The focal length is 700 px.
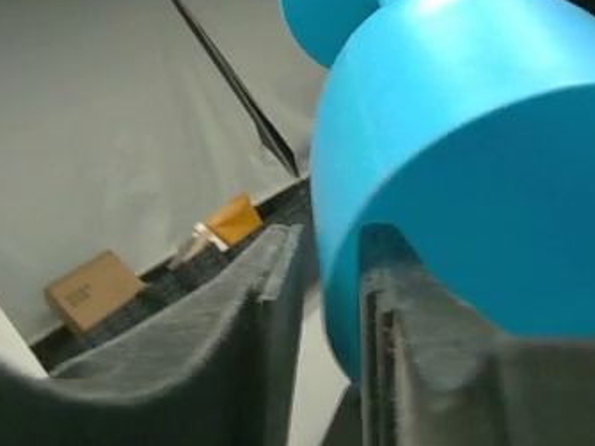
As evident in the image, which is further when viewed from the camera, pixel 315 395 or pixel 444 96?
pixel 315 395

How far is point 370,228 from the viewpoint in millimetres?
131

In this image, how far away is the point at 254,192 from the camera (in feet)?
10.06

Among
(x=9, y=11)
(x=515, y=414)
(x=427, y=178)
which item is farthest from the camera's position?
(x=9, y=11)

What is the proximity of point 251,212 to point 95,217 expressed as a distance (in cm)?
59.8

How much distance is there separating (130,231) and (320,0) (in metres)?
2.45

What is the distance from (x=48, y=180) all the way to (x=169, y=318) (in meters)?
2.55

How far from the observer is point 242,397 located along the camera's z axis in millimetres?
76

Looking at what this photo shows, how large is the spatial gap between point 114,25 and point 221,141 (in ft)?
2.13

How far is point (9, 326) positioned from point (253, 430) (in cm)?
217.8

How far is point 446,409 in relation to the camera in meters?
0.04

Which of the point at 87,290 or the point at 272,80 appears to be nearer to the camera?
the point at 87,290

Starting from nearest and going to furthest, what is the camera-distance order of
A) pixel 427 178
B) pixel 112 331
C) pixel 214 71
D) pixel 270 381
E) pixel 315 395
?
pixel 270 381 → pixel 427 178 → pixel 315 395 → pixel 112 331 → pixel 214 71

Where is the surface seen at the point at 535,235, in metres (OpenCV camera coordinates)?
(0.047, 0.002, 0.134)

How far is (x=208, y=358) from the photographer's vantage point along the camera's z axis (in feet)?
0.25

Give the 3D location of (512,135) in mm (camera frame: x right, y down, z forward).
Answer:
(38, -16, 121)

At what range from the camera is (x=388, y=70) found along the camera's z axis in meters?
0.16

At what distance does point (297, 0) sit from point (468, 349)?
0.19m

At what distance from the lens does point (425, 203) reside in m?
0.13

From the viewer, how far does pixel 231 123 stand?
3.13 meters

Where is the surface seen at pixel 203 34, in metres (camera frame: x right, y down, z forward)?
(-0.435, -0.877, 3.237)

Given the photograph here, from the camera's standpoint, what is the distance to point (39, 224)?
241.2cm
